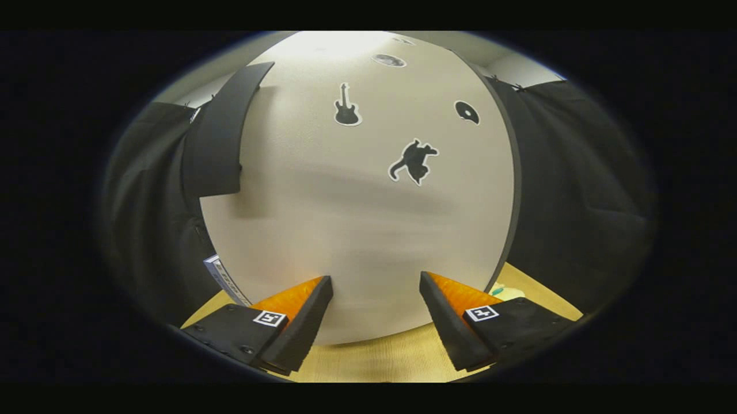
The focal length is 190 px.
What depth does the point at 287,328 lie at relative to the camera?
2.87 inches

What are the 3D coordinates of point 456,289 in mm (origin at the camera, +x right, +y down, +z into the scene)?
(60, 61, 115)

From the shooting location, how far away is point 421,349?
0.946 feet

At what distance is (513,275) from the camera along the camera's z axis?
0.505 metres

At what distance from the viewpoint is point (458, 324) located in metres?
0.075

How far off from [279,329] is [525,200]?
39.91 inches

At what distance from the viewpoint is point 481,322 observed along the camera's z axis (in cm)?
6.6

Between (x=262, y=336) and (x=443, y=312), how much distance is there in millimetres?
100

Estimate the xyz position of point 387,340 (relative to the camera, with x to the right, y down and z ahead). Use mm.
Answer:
(32, 317, 324)

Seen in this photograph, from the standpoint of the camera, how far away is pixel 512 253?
75.4cm

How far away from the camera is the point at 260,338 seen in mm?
53

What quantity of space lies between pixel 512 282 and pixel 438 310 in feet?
1.940

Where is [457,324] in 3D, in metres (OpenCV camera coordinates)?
(0.044, 0.065, 0.075)

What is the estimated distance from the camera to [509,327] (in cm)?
5.4

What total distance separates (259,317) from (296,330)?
0.069ft

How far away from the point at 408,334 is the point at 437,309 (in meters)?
0.337

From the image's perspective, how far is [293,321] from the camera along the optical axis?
8.2cm
